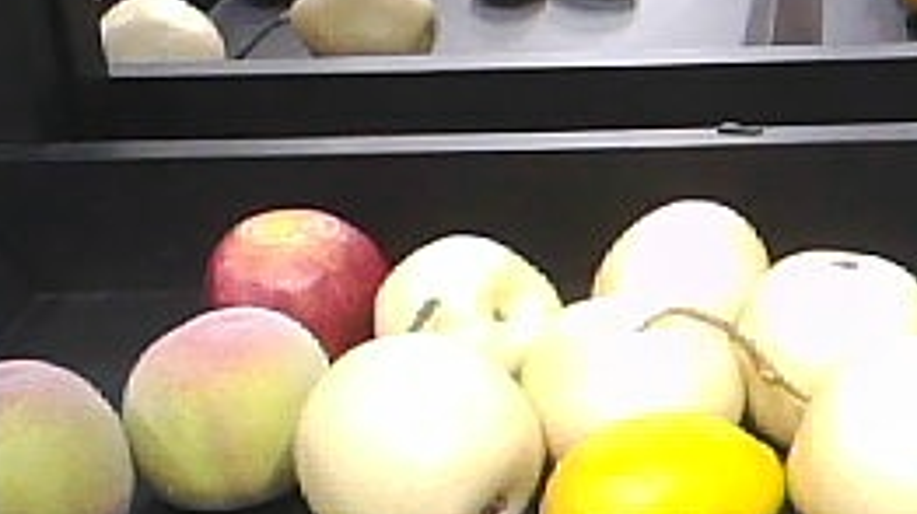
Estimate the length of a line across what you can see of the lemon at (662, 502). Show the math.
Physical size ≈ 8.2 cm
Opposite edges: (541, 509), (782, 496)
Apparent size = √((782 − 541)² + (509 − 496)²) = 241 px
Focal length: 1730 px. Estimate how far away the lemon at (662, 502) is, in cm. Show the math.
Distance from the camera = focal length × physical size / apparent size = 1730 × 8.2 / 241 = 58.9 cm
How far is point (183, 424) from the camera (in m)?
0.637
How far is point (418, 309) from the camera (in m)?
0.678
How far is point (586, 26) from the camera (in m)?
1.226
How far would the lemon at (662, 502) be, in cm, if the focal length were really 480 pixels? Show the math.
Distance from the camera = focal length × physical size / apparent size = 480 × 8.2 / 241 = 16.3 cm
